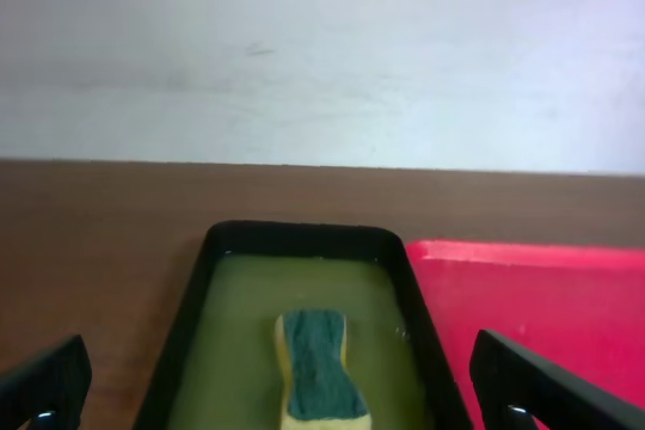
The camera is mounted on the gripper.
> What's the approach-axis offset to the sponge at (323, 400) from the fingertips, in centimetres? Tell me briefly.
Estimated 9.0 cm.
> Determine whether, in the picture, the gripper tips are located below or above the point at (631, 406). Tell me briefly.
The gripper tips appear above the point at (631, 406) in the picture.
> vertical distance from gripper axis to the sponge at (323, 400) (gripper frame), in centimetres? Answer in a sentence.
Jog 13.0 cm down.
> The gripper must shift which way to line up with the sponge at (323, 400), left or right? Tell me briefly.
Looks like right.
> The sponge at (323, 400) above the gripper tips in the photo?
No.
